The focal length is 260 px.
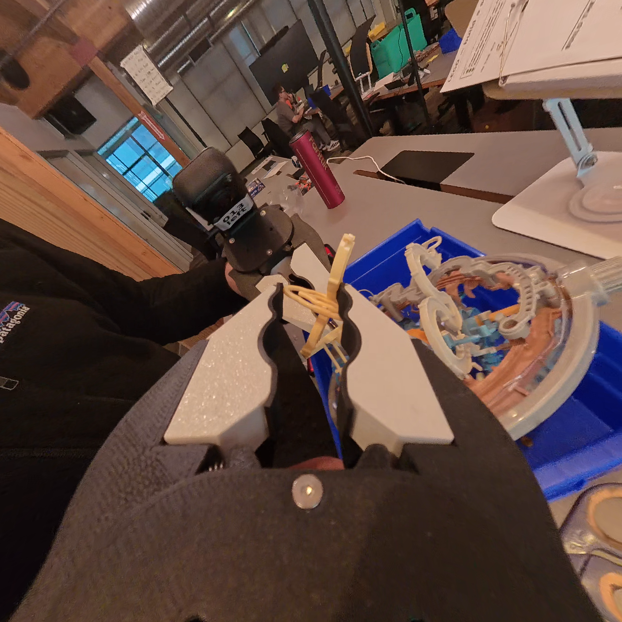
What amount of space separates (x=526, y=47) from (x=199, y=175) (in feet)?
1.218

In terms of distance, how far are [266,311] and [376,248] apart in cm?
30.2

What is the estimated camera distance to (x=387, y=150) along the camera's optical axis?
0.809 metres

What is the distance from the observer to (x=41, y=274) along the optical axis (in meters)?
0.262

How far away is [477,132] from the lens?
211.8 cm

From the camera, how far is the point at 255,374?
79mm

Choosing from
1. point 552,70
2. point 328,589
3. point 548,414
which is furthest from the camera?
point 552,70

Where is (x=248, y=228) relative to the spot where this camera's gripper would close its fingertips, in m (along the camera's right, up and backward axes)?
(-0.061, 0.065, -0.101)

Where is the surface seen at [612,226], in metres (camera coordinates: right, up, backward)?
(0.355, 0.099, -0.307)

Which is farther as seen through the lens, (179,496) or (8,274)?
(8,274)

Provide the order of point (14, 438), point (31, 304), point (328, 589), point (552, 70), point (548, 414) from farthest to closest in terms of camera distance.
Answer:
point (552, 70) > point (31, 304) > point (14, 438) > point (548, 414) > point (328, 589)

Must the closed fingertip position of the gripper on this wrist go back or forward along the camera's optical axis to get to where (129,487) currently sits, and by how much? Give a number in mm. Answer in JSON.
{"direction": "back", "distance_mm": 99}

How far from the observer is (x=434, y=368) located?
0.082 metres

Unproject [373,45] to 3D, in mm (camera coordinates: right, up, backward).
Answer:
(630, 2665, -2622)

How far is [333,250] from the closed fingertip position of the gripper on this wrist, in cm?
49.6

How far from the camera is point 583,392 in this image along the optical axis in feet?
0.740

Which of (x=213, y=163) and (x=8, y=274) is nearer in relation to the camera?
(x=213, y=163)

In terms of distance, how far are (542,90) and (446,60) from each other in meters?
2.580

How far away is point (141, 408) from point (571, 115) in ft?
1.676

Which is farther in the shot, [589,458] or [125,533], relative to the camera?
[589,458]

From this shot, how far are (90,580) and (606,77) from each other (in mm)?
405

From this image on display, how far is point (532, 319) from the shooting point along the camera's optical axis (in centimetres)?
15.3

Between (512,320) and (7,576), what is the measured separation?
31.9cm

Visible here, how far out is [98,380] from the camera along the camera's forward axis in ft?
0.764

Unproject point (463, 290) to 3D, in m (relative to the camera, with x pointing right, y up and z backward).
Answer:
(0.142, 0.019, -0.243)

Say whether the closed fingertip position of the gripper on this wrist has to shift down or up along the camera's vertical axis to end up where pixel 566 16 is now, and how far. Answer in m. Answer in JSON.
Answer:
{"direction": "up", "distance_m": 0.260}

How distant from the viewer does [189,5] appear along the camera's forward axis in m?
4.410
